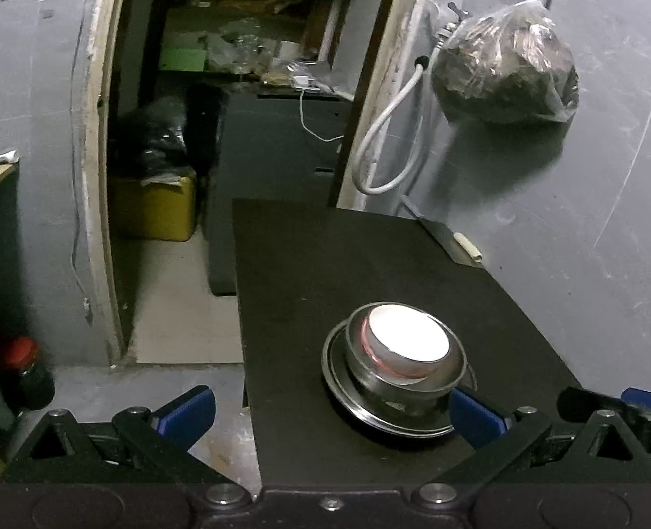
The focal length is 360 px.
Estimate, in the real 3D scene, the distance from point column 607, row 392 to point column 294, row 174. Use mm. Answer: 1186 millimeters
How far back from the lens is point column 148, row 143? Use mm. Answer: Point column 148, row 143 sits about 1528 millimeters away.
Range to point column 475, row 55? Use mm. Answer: About 499 millimeters from the camera.
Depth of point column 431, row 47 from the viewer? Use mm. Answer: It's roughly 775 millimeters from the lens.
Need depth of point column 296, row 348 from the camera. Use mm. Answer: I'd say 382 millimeters.
